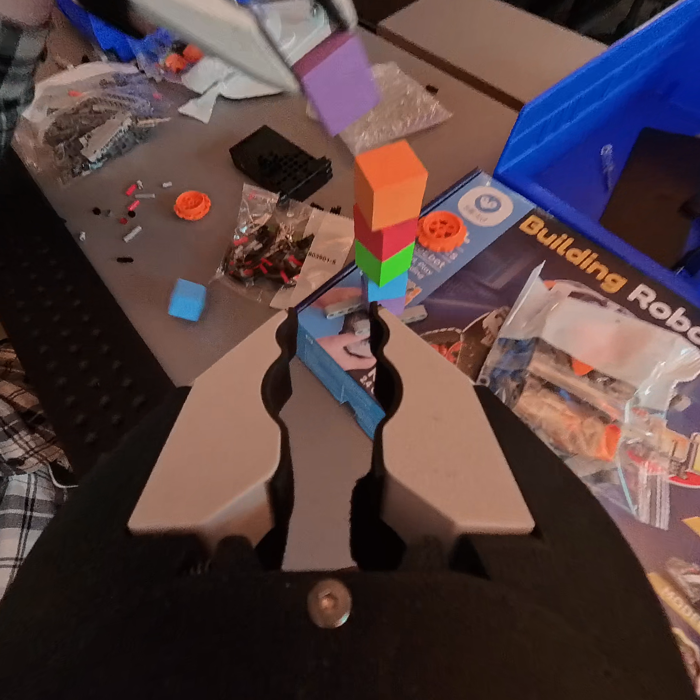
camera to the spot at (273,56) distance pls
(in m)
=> 0.136 metres
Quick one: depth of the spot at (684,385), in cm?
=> 25.5 centimetres
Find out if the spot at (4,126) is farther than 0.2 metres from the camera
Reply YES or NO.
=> YES
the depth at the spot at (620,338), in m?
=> 0.241 metres
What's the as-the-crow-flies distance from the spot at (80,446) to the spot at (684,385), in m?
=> 0.446 metres
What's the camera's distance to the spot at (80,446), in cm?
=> 29.5 centimetres
